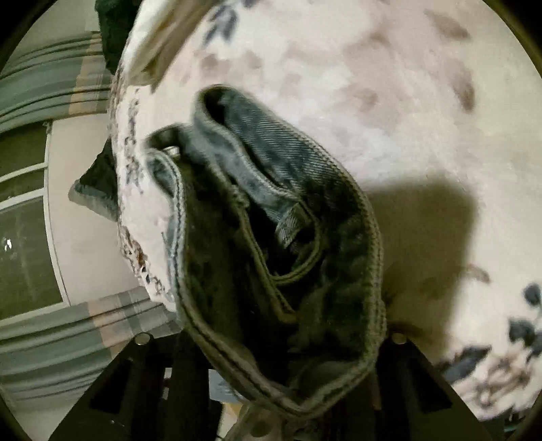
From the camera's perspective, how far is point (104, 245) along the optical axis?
951mm

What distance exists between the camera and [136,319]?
1.04 meters

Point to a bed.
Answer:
[389, 85]

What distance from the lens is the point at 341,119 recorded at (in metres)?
0.09

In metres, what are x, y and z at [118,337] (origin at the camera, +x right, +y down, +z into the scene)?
(-0.955, 0.705, 0.923)

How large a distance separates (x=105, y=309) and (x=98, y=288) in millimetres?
142

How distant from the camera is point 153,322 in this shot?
110.6 cm

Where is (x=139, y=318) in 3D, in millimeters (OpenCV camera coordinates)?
(-830, 590, 1060)

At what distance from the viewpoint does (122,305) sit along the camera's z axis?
40.17 inches

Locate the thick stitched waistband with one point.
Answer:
(369, 244)

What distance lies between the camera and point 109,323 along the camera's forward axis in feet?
3.02

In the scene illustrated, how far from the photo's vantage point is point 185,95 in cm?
17.0

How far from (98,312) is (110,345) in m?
0.22

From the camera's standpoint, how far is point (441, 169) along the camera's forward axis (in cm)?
6.1
